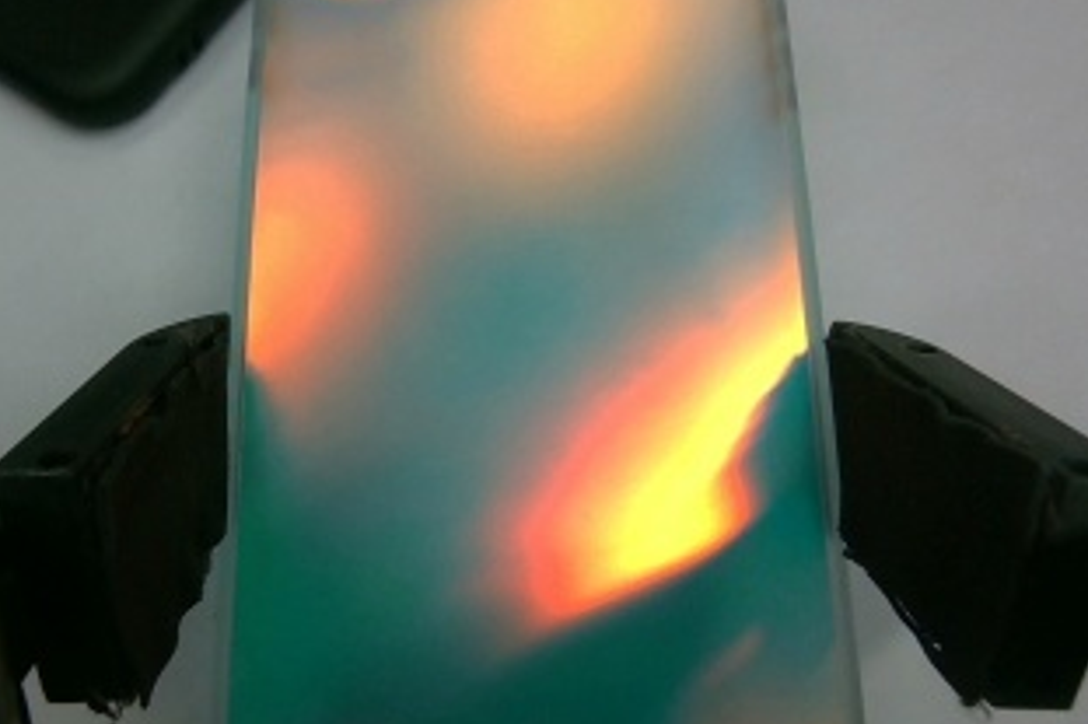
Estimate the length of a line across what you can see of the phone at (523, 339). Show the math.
Real span ≈ 6.4 cm
Edges: (246, 339), (816, 339)
Apparent span = 816 - 246 = 570 px
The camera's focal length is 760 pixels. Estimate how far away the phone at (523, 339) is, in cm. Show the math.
Distance from the camera = focal length * real span / apparent span = 760 * 6.4 / 570 = 8.5 cm
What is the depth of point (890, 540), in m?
0.077
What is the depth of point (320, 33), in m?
0.094
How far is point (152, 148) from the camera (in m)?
0.132
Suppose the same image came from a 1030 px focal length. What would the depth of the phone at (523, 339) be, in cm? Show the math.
Distance from the camera = focal length * real span / apparent span = 1030 * 6.4 / 570 = 11.6 cm
